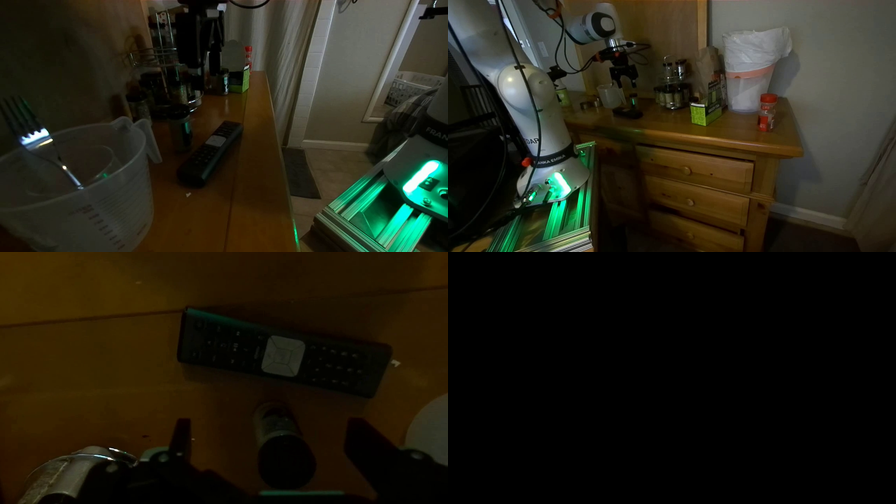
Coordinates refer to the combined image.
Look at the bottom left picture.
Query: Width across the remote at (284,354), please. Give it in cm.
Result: About 4.4 cm
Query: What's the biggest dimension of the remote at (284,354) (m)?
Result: About 0.187 m
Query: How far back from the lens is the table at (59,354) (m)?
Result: About 0.302 m
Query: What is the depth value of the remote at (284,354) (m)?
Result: About 0.263 m
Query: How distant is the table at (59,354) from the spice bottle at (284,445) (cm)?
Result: About 24.4 cm
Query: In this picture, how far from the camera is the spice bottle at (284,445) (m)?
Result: About 0.223 m
